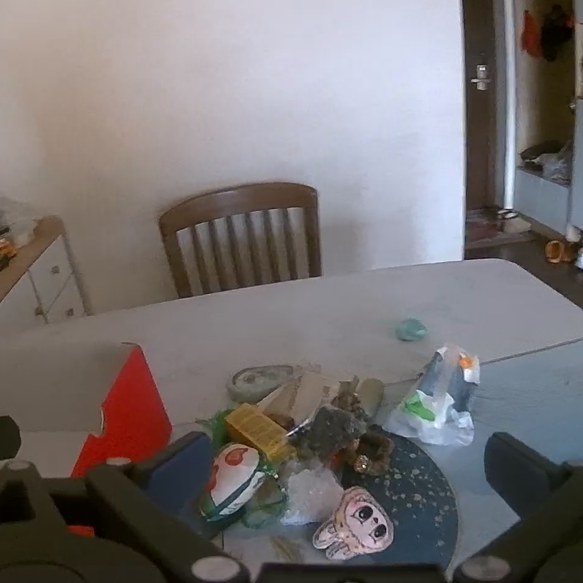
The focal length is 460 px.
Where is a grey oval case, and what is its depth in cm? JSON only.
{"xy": [264, 379], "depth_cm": 44.2}
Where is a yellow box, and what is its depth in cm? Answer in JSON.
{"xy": [258, 431], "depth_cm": 35.7}
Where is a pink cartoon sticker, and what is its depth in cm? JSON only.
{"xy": [360, 529], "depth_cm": 29.4}
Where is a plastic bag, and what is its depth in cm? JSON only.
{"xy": [436, 403], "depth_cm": 36.6}
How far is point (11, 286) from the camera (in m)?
0.710
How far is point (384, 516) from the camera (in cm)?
30.6
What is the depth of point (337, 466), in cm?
35.0
